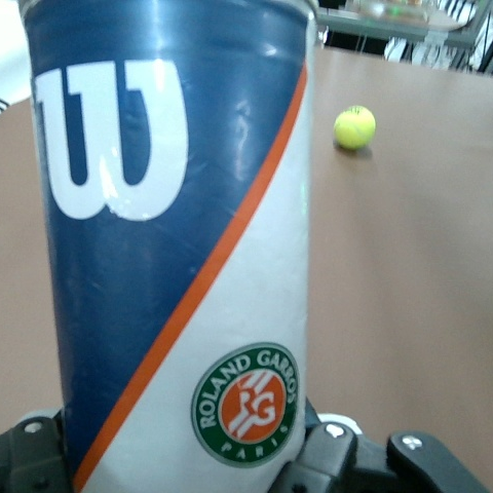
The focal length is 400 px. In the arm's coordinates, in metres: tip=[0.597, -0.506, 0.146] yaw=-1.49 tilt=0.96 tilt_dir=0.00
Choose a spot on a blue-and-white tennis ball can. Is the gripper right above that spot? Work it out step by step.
Blue-and-white tennis ball can: at (172, 248)
Going straight down, the gripper lands at: (195, 401)
Offset right in the image ~ -0.009 m
Offset up in the image ~ -0.026 m (as if seen from straight overhead; perspective puts the point's pixel above the landing spot)
Image right, in the arm's axes = (cos(yaw), sin(yaw)) = (cos(-1.49), sin(-1.49)) = (0.081, -0.997)
Image up, in the arm's axes = (-sin(yaw), cos(yaw)) = (0.997, 0.081)
Move = offset right * image right + offset up * image up = -0.009 * (0.081, -0.997) + (-0.026) * (0.997, 0.081) = (-0.027, 0.007) m
Target = tip + move = (0.597, -0.506) + (-0.027, 0.007) = (0.570, -0.499) m
Length of the move = sqrt((-0.027)**2 + 0.007**2) = 0.028 m
Lined up (within 0.02 m)? 0.028 >= 0.02, so no
